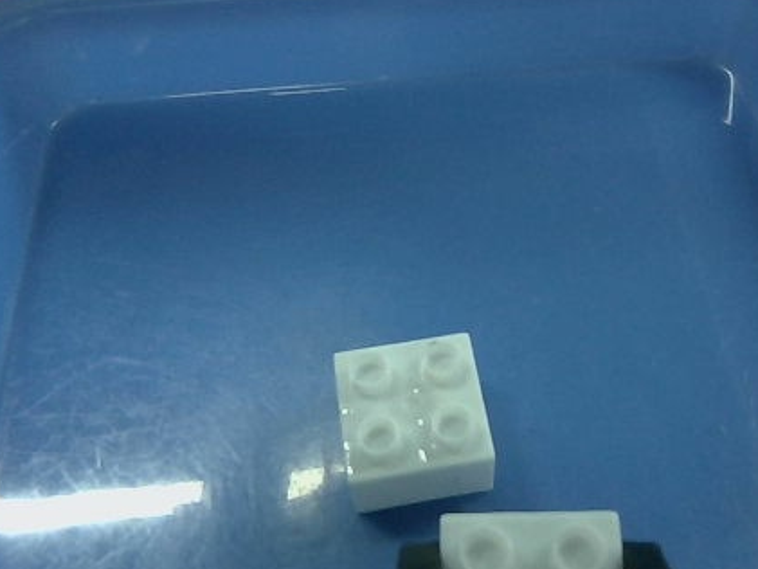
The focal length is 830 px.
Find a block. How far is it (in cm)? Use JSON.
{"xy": [415, 420], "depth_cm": 18.4}
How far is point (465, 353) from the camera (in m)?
0.193
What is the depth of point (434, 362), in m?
0.192
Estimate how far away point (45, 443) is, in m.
0.200
